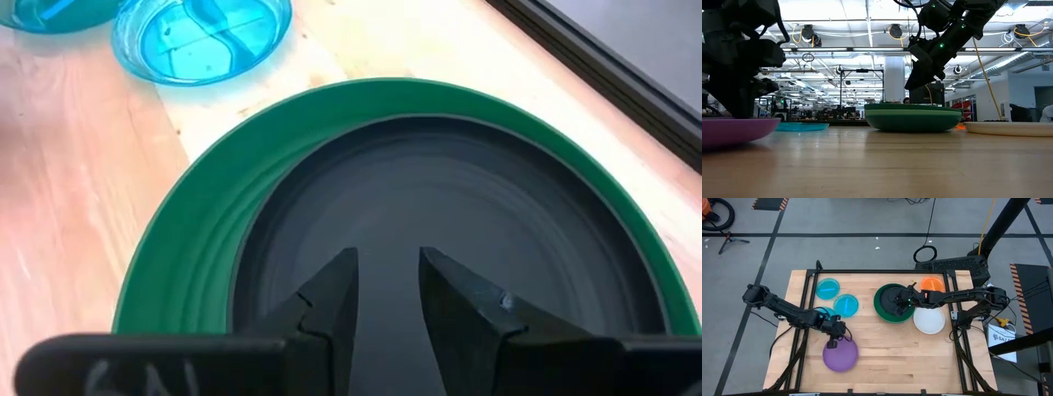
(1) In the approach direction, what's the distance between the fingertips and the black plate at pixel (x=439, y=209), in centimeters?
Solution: 8.0
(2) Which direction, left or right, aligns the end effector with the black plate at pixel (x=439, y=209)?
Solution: right
